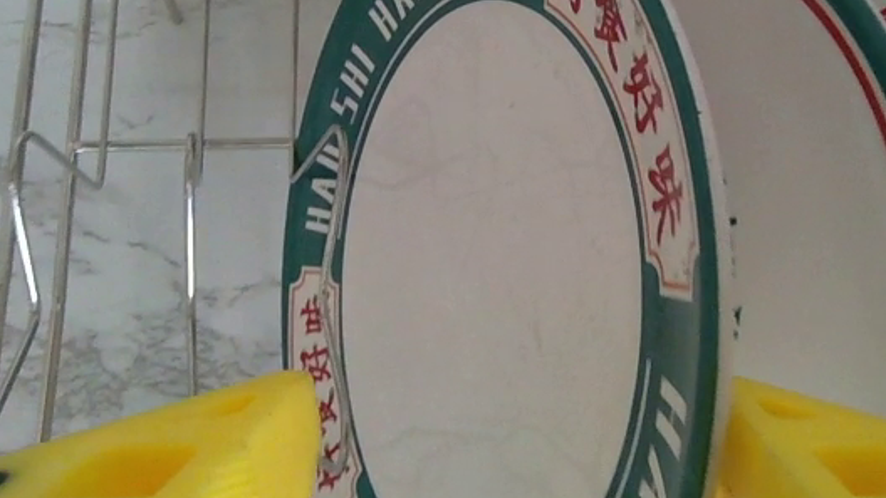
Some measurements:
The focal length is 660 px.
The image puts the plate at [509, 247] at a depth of 135 millimeters.
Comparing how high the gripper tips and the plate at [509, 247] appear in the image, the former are lower.
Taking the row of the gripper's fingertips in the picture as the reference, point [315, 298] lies above it.
